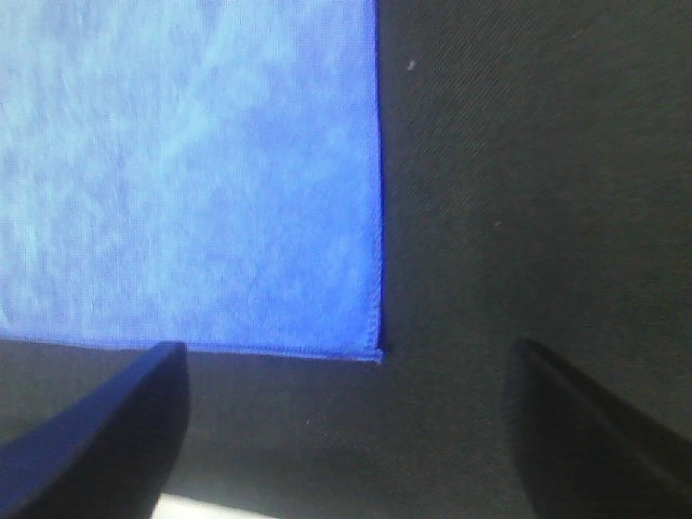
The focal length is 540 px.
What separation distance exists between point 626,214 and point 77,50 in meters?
0.316

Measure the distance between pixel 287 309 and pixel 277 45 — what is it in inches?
5.40

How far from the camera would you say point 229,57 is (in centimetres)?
29.3

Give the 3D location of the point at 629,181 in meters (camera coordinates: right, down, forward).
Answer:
(0.115, -0.024, 0.222)

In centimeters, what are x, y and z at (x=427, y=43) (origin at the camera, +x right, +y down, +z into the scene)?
(3.8, -9.3, 25.6)

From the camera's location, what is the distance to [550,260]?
0.231 meters

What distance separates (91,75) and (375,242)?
0.206 meters

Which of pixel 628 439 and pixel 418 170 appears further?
pixel 418 170

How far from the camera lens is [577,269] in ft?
0.744

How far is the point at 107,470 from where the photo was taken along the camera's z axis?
0.082m

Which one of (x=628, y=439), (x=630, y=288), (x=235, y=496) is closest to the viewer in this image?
(x=628, y=439)

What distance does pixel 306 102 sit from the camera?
0.276 m

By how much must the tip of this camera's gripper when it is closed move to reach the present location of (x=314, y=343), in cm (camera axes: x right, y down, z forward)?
(-1.6, 2.0, 14.7)

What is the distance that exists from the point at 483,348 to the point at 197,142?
0.604 ft

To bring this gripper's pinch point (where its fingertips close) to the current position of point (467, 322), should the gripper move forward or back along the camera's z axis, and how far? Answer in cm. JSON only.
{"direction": "forward", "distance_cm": 12.2}

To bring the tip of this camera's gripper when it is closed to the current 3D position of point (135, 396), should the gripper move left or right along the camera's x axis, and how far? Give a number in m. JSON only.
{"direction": "left", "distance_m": 0.036}

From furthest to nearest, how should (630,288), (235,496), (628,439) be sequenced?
(235,496) > (630,288) > (628,439)

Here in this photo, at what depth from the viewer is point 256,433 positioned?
27.8cm

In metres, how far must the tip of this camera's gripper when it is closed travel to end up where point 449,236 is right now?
0.139

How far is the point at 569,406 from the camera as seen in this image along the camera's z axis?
9.2cm

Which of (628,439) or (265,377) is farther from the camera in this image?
(265,377)

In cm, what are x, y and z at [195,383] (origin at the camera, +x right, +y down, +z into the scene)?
(-8.1, 7.7, 29.2)

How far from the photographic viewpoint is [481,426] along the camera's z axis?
0.239 meters

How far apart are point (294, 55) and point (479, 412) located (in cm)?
19.5

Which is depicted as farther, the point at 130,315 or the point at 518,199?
the point at 130,315

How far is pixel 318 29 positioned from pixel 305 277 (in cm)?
12.6

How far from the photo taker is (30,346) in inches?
13.17
